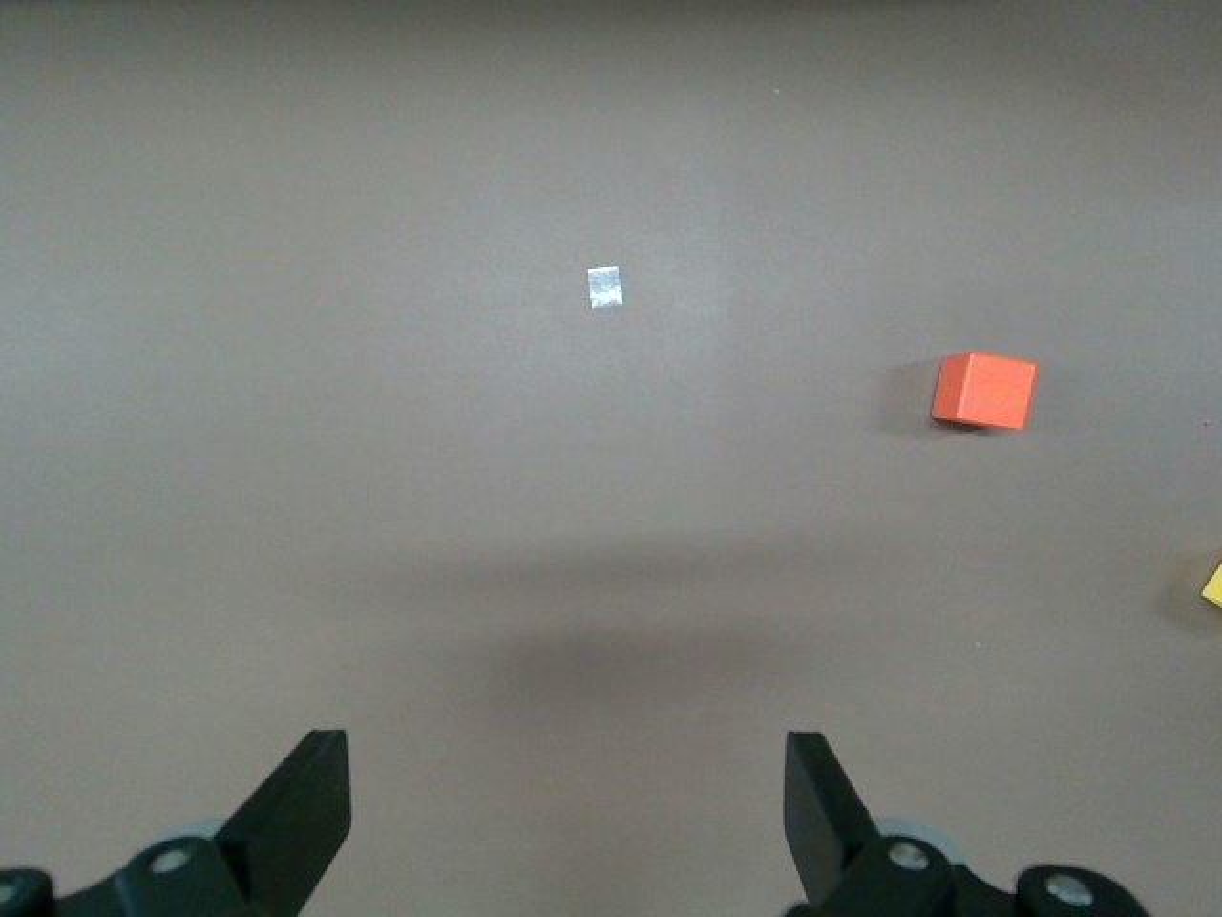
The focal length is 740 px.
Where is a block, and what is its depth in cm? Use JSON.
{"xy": [982, 386], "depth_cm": 53.3}
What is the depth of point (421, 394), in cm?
58.3
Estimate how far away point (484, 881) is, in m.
0.62
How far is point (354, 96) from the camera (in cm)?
56.2
